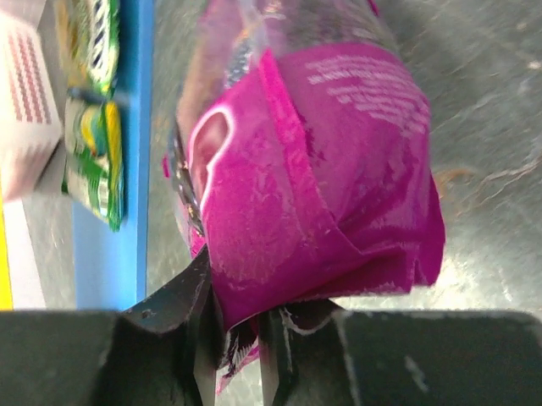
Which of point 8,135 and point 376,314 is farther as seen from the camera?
point 8,135

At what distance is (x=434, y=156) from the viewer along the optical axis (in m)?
0.18

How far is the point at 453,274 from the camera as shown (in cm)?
17.9

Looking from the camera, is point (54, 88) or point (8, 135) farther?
point (54, 88)

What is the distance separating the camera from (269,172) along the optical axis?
0.296 ft

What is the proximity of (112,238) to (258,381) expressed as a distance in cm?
24.5

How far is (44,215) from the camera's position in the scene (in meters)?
0.66

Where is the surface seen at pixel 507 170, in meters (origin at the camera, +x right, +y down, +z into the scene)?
(0.098, -0.014, 0.159)

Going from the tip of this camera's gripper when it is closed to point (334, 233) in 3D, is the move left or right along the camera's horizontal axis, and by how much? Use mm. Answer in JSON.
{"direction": "right", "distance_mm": 27}

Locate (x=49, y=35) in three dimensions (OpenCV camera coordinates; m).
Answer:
(-0.328, -0.250, 0.515)

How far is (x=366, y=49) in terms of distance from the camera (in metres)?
0.11

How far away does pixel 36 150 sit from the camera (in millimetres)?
522

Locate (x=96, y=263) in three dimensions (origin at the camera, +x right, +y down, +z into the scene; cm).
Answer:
(-23.3, 8.1, 47.1)

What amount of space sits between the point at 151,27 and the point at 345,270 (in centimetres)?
32.1

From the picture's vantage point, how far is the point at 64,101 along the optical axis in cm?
50.7

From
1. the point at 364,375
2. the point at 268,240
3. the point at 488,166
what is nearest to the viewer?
the point at 364,375

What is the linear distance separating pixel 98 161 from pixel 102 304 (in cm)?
21.6

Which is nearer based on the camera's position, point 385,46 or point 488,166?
point 385,46

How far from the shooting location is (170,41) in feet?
1.02

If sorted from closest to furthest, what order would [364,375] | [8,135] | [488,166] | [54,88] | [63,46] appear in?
1. [364,375]
2. [488,166]
3. [63,46]
4. [8,135]
5. [54,88]

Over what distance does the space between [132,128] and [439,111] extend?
0.913 ft

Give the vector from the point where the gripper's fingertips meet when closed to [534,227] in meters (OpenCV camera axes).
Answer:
(0.120, -0.007, 0.007)

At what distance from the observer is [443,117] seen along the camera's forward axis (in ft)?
0.57

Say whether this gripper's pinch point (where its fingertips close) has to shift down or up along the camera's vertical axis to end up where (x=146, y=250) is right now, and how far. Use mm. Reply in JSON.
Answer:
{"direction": "down", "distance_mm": 35}

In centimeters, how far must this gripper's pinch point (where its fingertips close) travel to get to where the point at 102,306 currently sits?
40.8

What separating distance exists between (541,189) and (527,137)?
2.2 centimetres

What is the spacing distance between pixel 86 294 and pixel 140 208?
0.24 m
